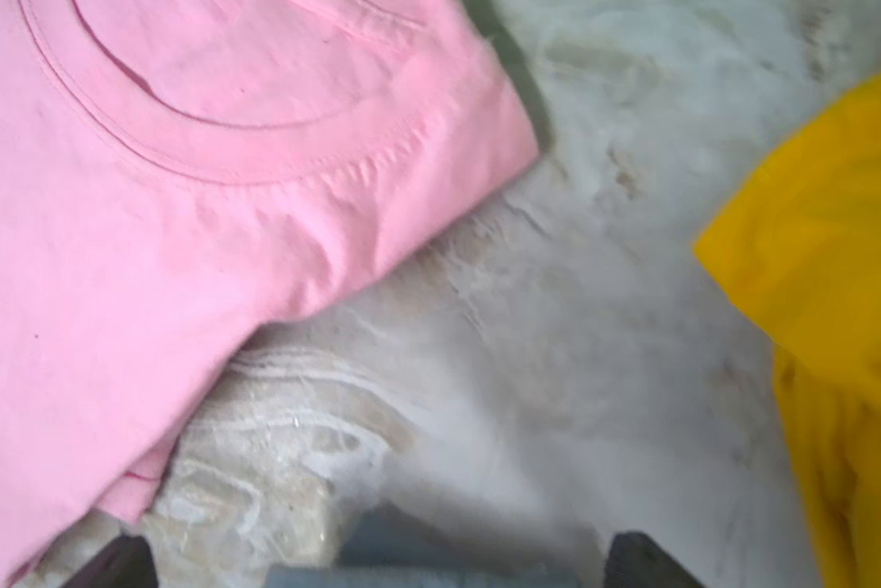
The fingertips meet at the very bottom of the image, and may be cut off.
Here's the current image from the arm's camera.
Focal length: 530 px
Is the pink t-shirt at (63, 152) leftward or rightward of the gripper? Answer: Left.
Determine the axial distance between the fingertips and the pink t-shirt at (63, 152). Use millimetres. A rough figure will do. Answer: 115 mm.
